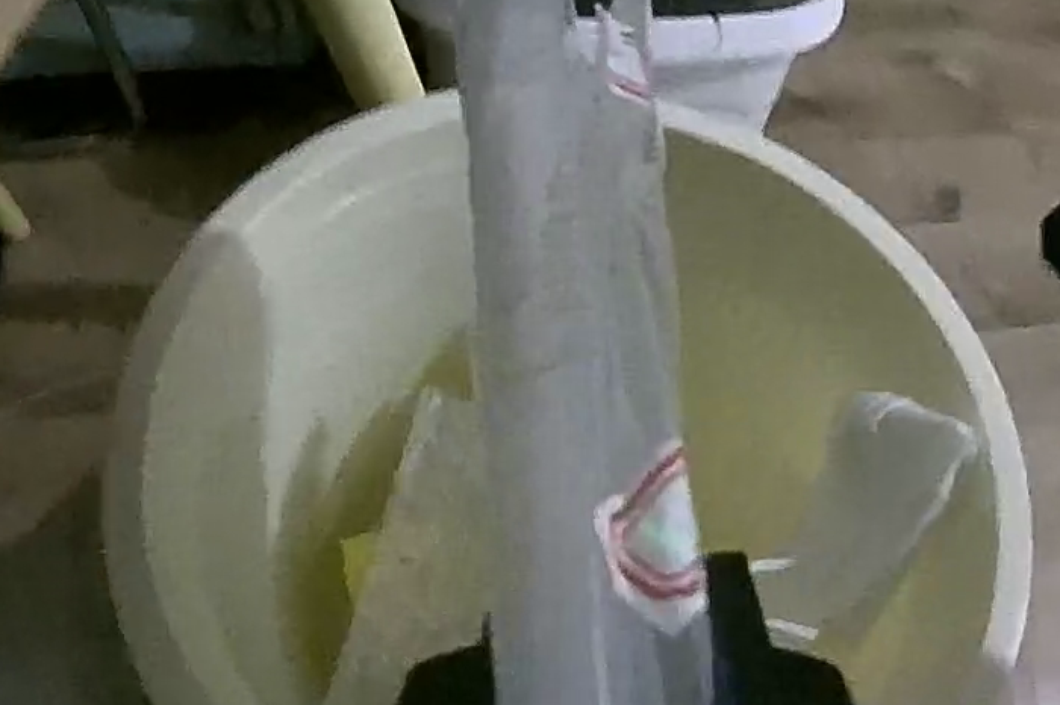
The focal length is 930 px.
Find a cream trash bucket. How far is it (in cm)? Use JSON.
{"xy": [320, 295], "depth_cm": 26.5}
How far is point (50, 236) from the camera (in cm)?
89.4
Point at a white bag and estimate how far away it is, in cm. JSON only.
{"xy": [597, 554], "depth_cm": 8.4}
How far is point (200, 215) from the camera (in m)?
0.932
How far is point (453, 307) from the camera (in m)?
0.317
